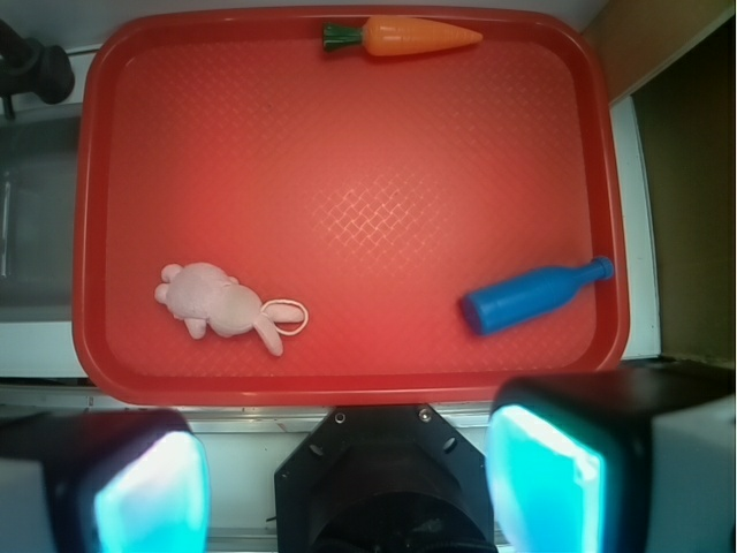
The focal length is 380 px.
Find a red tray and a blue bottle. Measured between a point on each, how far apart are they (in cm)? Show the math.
Red tray: pixel (344, 173), depth ≈ 28.5 cm
Blue bottle: pixel (533, 296), depth ≈ 26.1 cm
Gap across the image ≈ 16.0 cm
Depth gap = 28.5 - 26.1 = 2.4 cm
Total distance = sqrt(gap across the image^2 + depth gap^2) = sqrt(16.0^2 + 2.4^2) = 16.2 cm
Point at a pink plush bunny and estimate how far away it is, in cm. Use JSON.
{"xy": [223, 305], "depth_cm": 25.7}
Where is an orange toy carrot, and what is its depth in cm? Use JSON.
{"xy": [405, 36], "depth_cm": 27.4}
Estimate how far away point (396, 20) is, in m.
0.272
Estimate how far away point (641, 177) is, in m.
0.294
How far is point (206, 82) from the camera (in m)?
0.288
